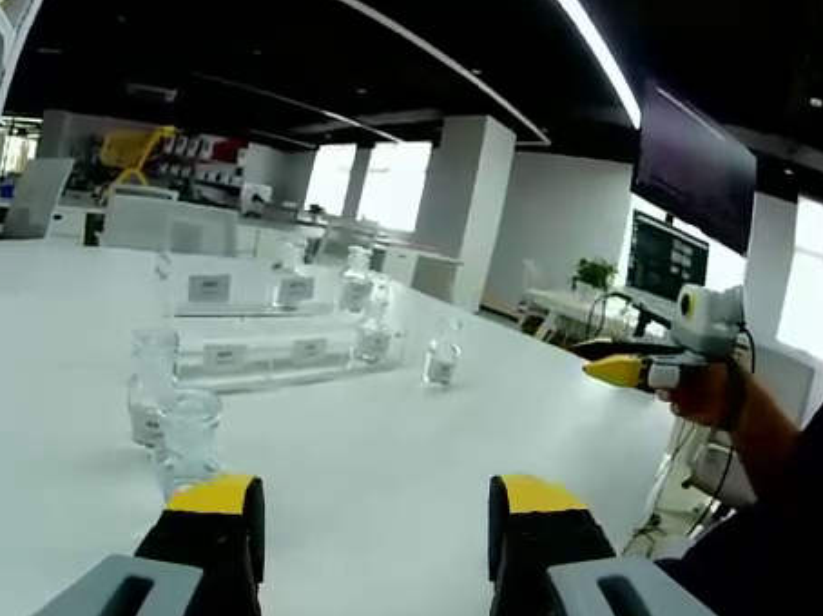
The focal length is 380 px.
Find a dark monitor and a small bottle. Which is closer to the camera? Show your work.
Dark monitor: pixel (666, 259), depth ≈ 85.9 cm
Small bottle: pixel (445, 350), depth ≈ 51.6 cm
Compare the depths: 51.6 < 85.9
Closer: small bottle
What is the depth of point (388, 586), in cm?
18.0
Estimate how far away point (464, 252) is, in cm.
444.8
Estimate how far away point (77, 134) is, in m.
3.974
